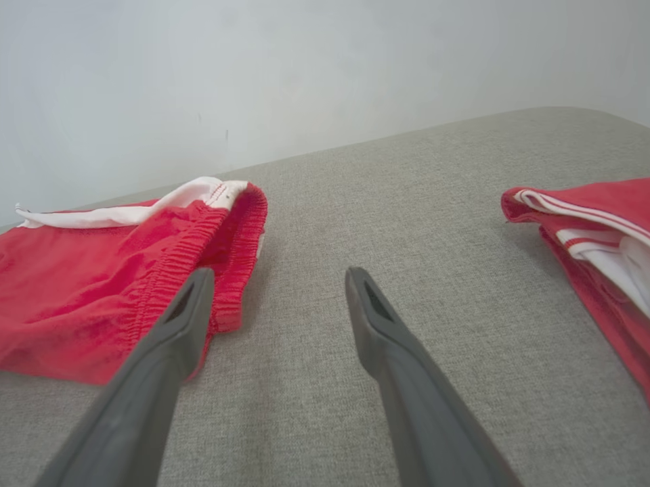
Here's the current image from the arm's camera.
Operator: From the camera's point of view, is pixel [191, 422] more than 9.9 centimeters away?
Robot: yes
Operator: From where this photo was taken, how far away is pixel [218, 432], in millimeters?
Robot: 136 millimeters
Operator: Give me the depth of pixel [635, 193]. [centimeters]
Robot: 17.0 centimeters
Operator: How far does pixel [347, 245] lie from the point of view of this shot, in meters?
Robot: 0.213 meters
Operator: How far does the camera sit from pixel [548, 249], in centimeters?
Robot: 18.7 centimeters
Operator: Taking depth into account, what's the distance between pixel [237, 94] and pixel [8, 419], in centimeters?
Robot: 43.9 centimeters
